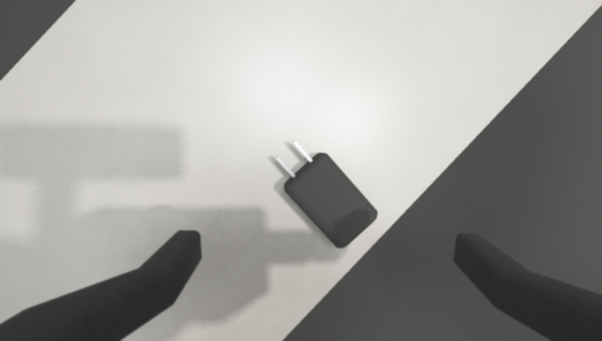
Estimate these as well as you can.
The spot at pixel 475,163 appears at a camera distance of 8.6 inches.
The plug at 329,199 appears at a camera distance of 7.3 inches.
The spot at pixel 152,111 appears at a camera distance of 7.7 inches.
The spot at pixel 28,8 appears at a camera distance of 7.2 inches.
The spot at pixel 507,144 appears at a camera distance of 8.6 inches.
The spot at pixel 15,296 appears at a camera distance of 7.8 inches.
